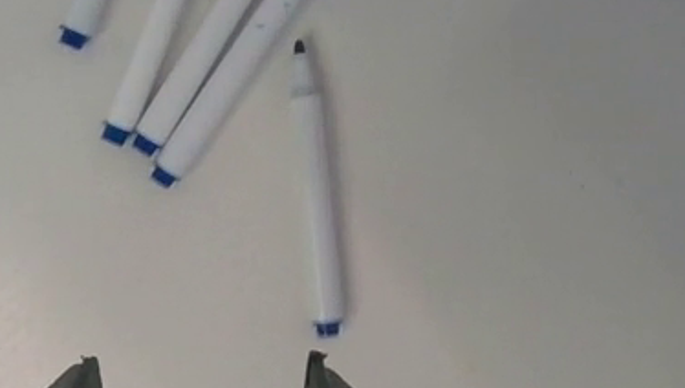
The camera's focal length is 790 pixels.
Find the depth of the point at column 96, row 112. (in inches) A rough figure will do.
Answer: 9 inches from the camera.
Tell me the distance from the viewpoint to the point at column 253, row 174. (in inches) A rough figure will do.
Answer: Around 9 inches.
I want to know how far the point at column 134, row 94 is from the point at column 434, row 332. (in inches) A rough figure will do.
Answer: It comes to 5 inches.
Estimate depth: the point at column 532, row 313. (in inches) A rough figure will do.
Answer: Roughly 10 inches.
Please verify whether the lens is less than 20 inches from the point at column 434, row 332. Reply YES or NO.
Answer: YES.
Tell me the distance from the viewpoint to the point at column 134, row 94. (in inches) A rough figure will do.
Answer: Depth: 9 inches.
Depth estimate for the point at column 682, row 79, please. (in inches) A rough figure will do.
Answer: It's about 10 inches away.
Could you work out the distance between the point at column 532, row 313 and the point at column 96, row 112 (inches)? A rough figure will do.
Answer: I'd say 6 inches.
